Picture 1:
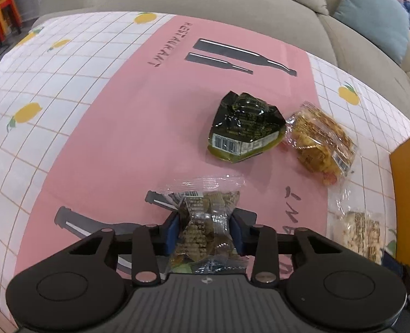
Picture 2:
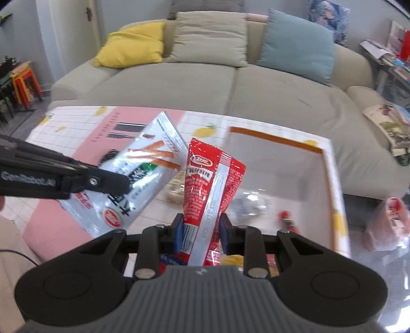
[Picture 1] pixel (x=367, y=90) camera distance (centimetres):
33.8
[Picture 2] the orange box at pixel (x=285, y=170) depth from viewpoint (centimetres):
42.5
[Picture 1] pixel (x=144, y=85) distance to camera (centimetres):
23.2
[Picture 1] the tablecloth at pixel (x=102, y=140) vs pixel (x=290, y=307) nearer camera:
pixel (x=290, y=307)
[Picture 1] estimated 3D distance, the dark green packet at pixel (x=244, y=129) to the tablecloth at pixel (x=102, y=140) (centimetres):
14.4
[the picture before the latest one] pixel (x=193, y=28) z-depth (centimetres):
31.9
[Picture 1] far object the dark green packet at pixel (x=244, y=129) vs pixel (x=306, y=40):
pixel (x=306, y=40)
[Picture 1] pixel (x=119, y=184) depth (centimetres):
17.3
